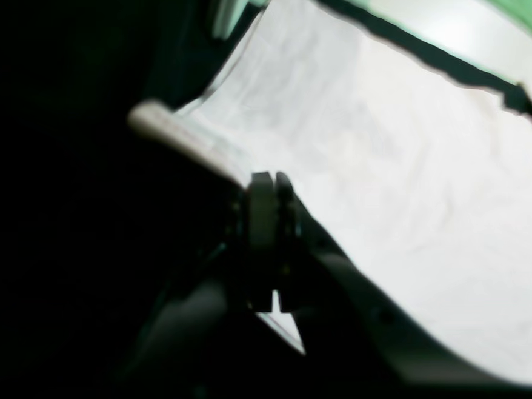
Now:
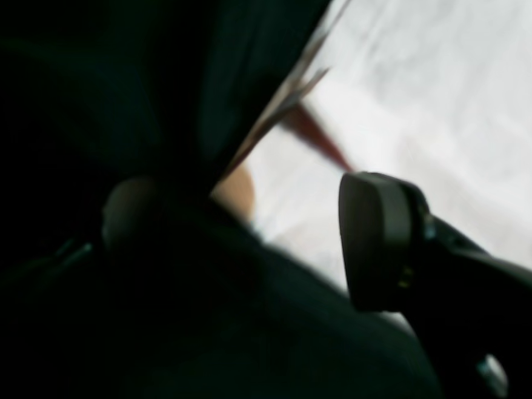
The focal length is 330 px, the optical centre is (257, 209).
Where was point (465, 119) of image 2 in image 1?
[304, 141]
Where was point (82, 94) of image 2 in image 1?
[69, 117]
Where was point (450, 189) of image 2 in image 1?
[294, 178]
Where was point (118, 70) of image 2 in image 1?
[91, 104]
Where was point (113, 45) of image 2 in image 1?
[88, 90]
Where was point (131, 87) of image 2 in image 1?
[99, 114]
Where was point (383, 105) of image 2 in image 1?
[255, 132]
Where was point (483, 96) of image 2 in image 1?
[314, 129]
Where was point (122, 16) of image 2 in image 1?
[93, 74]
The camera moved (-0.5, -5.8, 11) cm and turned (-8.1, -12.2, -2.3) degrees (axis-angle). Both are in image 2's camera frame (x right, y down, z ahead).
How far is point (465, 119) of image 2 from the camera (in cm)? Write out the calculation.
In image 1: (304, 141)
Lens distortion: small
Corrected for the turn = (304, 141) rotated by (8.1, 12.2, 2.3) degrees = (387, 89)
Parallax in x = 387 − 465 = -78 px
Pixels from centre = 387 − 257 = 130 px
Depth = (focal length × move right − pixels from centre × move ahead) / parallax = (330 × (-0.5) − 130 × 11) / (-78) = (-165 − 1430) / (-78) = -1595 / (-78) = 20.4 cm
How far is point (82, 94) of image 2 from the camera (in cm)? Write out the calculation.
In image 1: (69, 117)
Lens distortion: small
Corrected for the turn = (69, 117) rotated by (8.1, 12.2, 2.3) degrees = (151, 69)
Parallax in x = 151 − 82 = 69 px
Pixels from centre = 151 − 257 = -106 px
Depth = (focal length × move right − pixels from centre × move ahead) / parallax = (330 × (-0.5) − (-106) × 11) / 69 = (-165 − (-1166)) / 69 = 1001 / 69 = 14.5 cm
